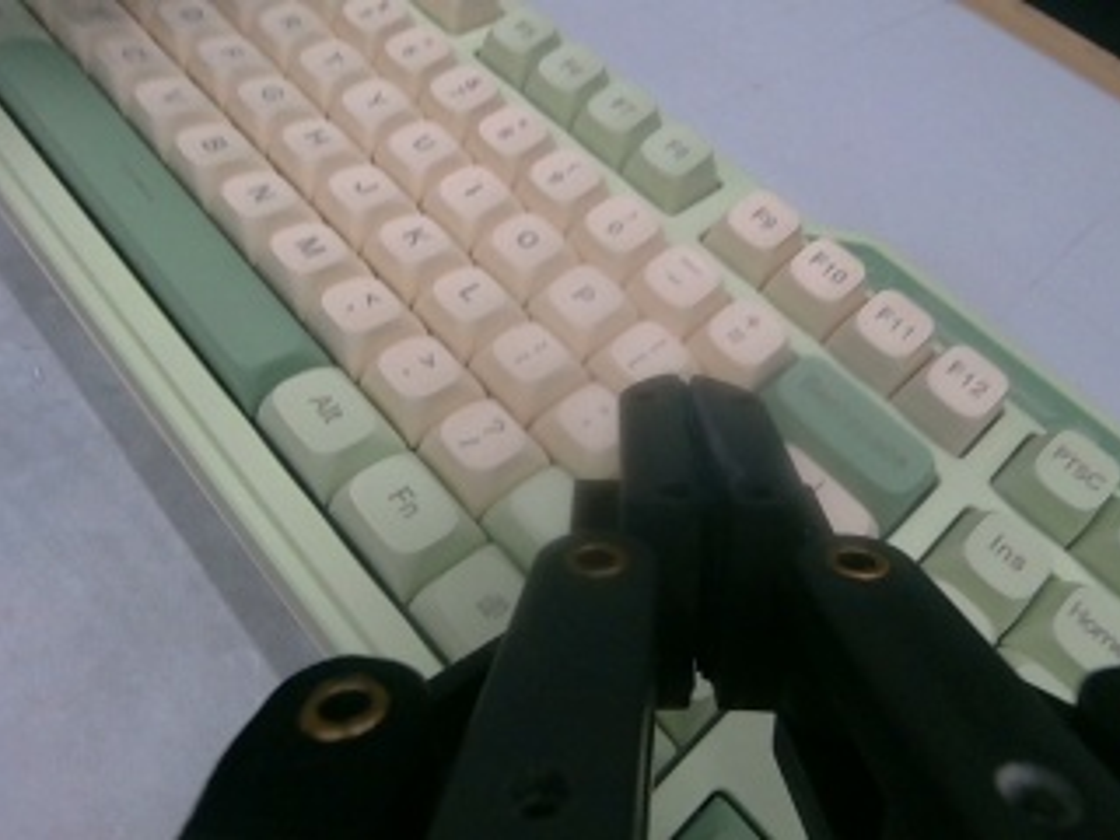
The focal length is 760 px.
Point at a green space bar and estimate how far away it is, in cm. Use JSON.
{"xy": [253, 344], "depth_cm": 14.0}
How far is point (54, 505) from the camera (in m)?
0.144
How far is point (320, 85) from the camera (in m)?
0.184
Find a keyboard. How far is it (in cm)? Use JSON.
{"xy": [390, 232], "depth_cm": 16.0}
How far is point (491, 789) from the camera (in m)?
0.049
